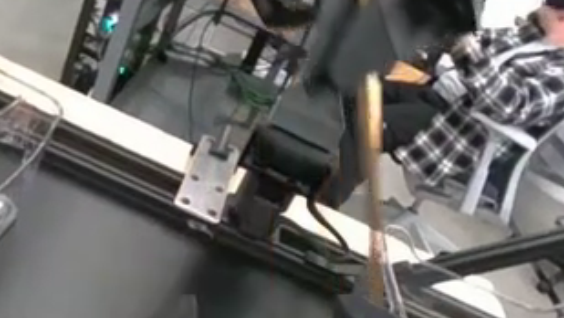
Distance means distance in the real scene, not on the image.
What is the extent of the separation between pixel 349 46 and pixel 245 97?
2.76m

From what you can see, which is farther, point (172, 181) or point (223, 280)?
point (172, 181)

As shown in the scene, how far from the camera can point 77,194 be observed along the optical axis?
0.55 metres

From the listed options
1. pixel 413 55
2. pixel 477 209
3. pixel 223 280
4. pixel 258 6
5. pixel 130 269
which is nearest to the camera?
pixel 413 55

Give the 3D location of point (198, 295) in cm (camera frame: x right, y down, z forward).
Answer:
(-7.5, 12.1, 51.1)

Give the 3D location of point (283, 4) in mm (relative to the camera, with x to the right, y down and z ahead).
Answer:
(0, -84, 339)

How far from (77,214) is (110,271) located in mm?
76

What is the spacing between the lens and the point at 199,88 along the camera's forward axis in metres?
2.91

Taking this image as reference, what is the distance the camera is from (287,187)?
0.60 meters

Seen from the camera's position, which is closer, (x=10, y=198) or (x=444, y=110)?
(x=10, y=198)

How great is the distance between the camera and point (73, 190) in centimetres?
55.4

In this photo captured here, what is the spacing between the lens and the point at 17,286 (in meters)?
0.42

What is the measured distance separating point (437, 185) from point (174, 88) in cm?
124.5

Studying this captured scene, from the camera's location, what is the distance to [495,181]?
94.40 inches

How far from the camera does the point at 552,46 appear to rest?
219.6 cm

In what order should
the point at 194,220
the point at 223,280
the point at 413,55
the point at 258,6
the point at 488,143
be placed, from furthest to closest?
the point at 488,143 > the point at 194,220 > the point at 223,280 > the point at 258,6 > the point at 413,55

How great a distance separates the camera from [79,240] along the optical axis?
0.50m

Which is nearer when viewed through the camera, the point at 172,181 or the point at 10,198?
the point at 10,198

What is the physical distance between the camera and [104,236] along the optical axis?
520 mm

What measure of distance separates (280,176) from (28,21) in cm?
296.2

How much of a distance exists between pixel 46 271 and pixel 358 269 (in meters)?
0.34

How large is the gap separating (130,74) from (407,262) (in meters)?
2.20

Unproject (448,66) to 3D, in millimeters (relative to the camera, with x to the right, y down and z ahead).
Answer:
(595, -329, 2284)
